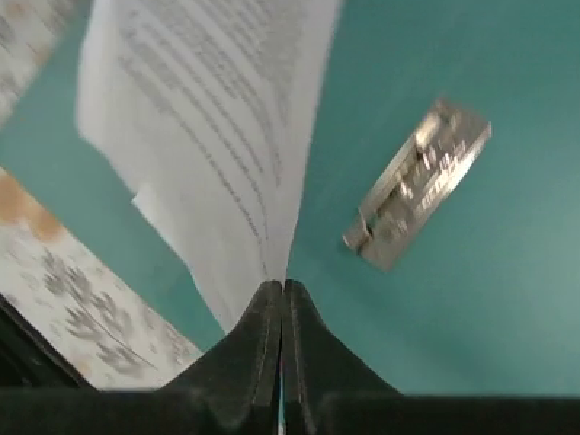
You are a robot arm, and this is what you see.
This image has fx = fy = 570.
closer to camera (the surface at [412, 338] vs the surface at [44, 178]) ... The surface at [412, 338]
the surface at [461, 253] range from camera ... 307 millimetres
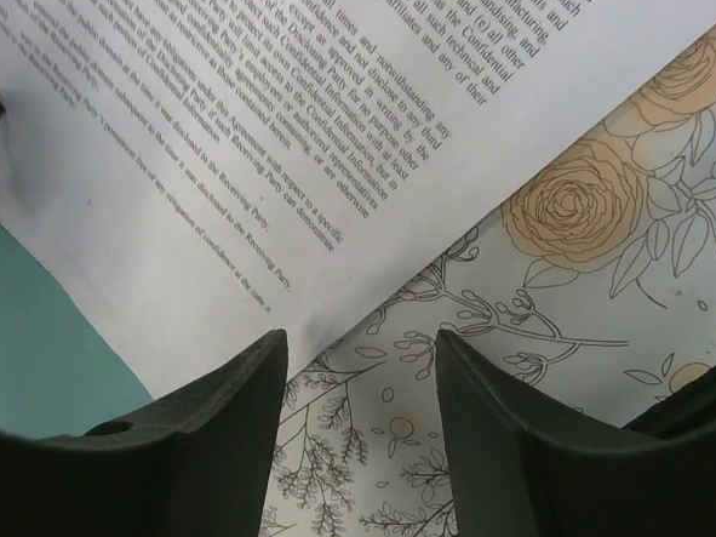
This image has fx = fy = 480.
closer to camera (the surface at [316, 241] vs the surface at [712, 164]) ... The surface at [712, 164]
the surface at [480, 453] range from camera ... 91 millimetres
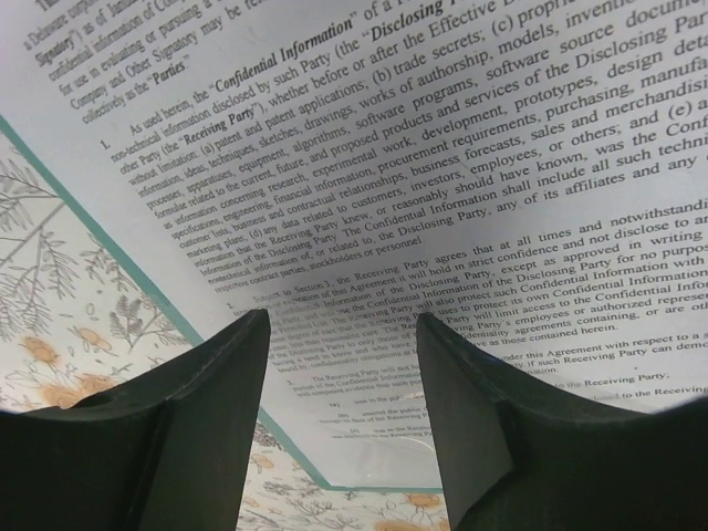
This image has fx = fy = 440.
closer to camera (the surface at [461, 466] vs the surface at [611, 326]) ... The surface at [461, 466]
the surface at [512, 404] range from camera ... 71 millimetres
